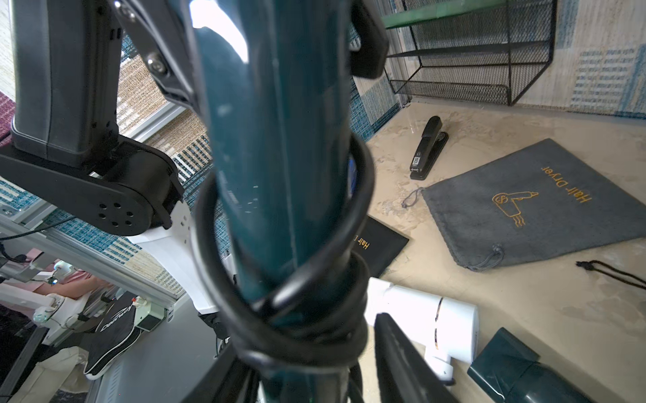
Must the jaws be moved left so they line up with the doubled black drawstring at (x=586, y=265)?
No

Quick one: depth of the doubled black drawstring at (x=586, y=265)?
About 0.309m

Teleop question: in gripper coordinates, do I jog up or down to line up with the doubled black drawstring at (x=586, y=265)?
Down

